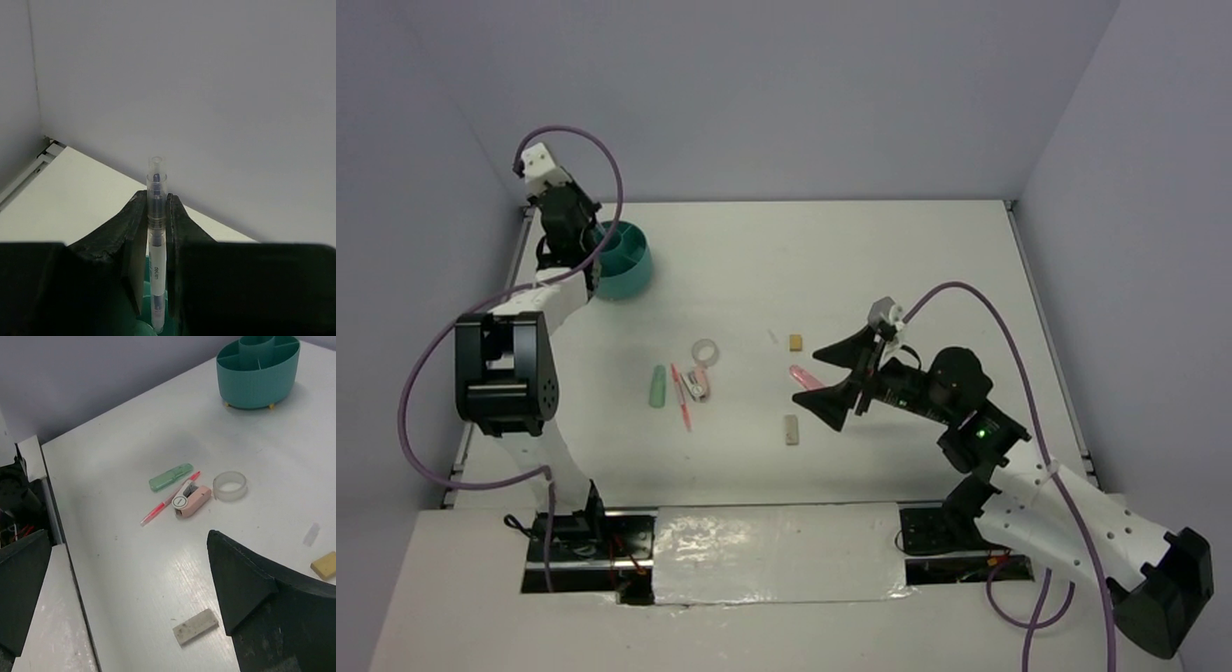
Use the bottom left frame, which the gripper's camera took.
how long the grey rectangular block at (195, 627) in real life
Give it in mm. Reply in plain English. Measured along its longest side, the grey rectangular block at (195, 627) is about 54 mm.
